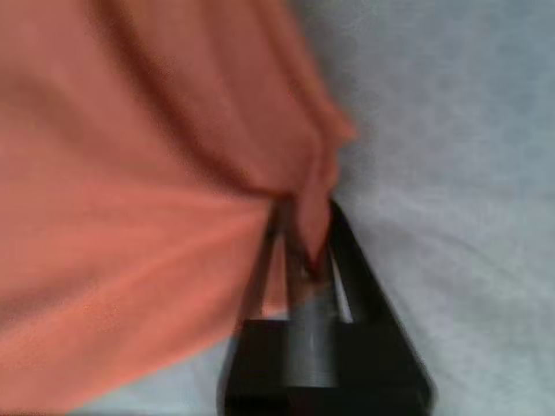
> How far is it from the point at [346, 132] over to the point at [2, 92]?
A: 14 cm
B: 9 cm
B
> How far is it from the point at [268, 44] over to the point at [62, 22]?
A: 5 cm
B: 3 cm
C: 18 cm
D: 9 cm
A
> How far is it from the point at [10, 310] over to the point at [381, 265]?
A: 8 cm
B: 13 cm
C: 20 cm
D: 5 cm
B
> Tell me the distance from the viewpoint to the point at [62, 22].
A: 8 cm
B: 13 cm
A
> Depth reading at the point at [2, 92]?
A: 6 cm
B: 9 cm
B
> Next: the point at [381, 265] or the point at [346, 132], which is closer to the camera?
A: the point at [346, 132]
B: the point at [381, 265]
A
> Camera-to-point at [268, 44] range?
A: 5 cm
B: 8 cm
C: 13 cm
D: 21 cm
B
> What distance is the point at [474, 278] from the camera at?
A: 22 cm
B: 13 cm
B
